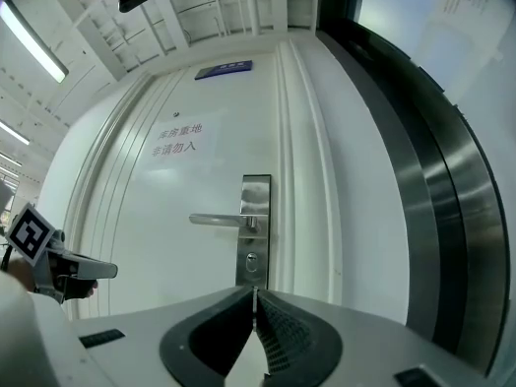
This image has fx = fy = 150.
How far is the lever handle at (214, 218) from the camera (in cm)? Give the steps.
True size ≈ 13.2 cm
Endpoints: (189, 216), (256, 223)
Apparent size = √((256 − 189)² + (223 − 216)²) = 67 px
Distance from the camera = focal length × true size ÷ apparent size = 150 × 13.2 ÷ 67 = 29.6 cm
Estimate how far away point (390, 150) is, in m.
0.307
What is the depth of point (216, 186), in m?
0.372
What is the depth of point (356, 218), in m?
0.279
